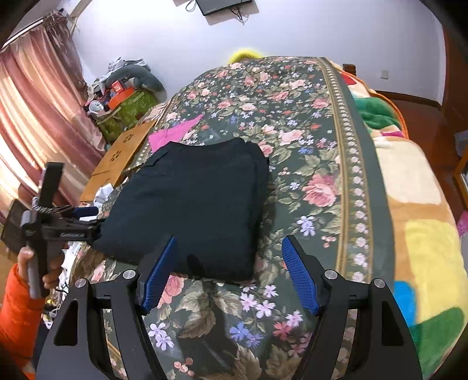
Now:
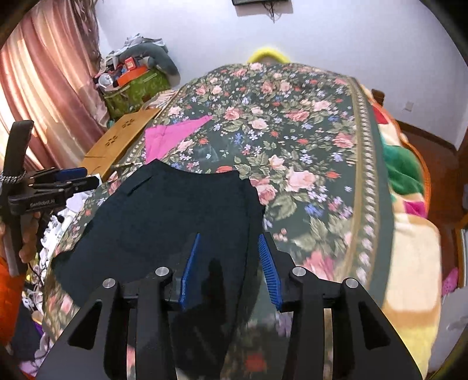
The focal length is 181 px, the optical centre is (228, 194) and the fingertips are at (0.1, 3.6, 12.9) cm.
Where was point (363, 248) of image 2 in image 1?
[352, 163]
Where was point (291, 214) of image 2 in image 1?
[288, 157]
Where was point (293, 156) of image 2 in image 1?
[281, 123]
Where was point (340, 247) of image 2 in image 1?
[334, 166]
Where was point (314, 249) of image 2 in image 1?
[313, 173]
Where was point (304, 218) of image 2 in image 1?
[300, 157]
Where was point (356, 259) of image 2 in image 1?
[349, 171]
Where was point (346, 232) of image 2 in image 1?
[335, 156]
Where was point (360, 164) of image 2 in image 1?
[336, 115]
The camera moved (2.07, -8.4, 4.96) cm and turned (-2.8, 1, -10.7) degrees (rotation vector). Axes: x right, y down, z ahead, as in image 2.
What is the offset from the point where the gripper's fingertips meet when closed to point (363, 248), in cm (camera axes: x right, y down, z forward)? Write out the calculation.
Same point in image 1: (352, 163)
Lens distortion: too large to triangulate
Depth by eye ≈ 16.0 cm
Right of the camera ≈ 15.6 cm
Down from the camera ≈ 6.4 cm
From the fingertips = (right, down, depth) - fingertips = (15.6, 6.4, 16.0) - (0.1, 3.6, 12.9) = (15.5, 2.8, 3.1) cm
Between the fingers? no
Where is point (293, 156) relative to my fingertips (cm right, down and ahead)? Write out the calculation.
Same point in image 1: (281, 123)
Lens distortion: too large to triangulate
Depth by eye ≈ 32.5 cm
Right of the camera ≈ 12.3 cm
Down from the camera ≈ -7.2 cm
From the fingertips = (right, down, depth) - fingertips = (12.3, -7.2, 32.5) - (0.1, 3.6, 12.9) = (12.2, -10.8, 19.6) cm
Between the fingers? no
